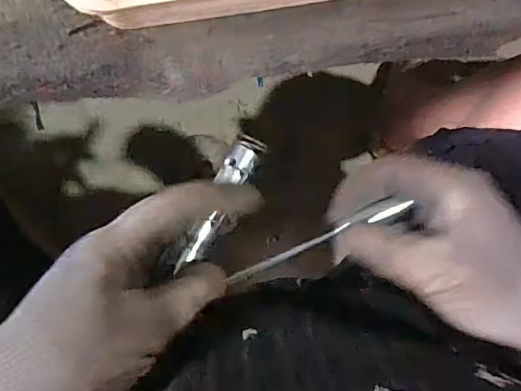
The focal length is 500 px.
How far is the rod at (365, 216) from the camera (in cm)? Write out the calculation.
Opposite edges: (228, 278), (416, 213)
Real size ≈ 10.9 cm
Size in pixels = √((416 - 228)² + (278 - 213)²) = 199 px
Distance from the camera = focal length · real size / size in pixels = 500 · 10.9 / 199 = 27.4 cm
